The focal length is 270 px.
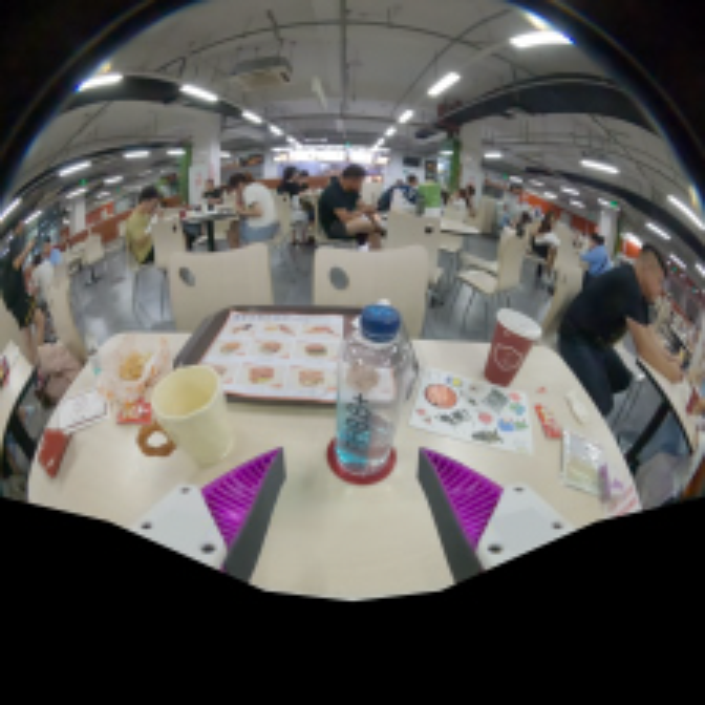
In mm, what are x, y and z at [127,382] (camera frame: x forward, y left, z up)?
(350, 394, -55)

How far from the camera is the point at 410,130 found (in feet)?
16.411

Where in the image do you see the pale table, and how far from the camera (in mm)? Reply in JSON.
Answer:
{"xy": [347, 536], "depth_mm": 249}

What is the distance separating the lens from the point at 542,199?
4.804m

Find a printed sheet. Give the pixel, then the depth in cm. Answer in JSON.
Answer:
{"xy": [281, 357], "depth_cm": 48.3}

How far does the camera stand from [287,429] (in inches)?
14.45

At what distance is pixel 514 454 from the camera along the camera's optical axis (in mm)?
340

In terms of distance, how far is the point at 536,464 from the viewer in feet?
1.055

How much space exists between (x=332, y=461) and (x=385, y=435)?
0.127 m

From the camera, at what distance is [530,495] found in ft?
0.257

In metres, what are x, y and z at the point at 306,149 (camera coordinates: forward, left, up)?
(5.065, 1.106, 4.707)

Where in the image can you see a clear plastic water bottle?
[369, 398]

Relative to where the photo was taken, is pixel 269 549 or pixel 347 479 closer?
pixel 269 549

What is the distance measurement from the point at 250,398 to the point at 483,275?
212.8cm

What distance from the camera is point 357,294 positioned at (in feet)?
2.440

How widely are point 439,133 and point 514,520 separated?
299.49 inches

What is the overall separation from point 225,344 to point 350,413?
38.6cm

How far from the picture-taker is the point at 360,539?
0.809ft

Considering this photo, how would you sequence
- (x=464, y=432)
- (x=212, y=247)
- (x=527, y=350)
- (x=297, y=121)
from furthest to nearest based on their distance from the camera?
(x=297, y=121) > (x=212, y=247) > (x=527, y=350) > (x=464, y=432)

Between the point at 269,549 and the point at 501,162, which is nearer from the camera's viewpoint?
the point at 269,549

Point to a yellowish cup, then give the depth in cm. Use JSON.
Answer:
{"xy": [193, 413], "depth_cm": 24.4}

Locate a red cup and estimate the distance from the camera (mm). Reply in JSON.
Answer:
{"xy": [511, 344], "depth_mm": 410}
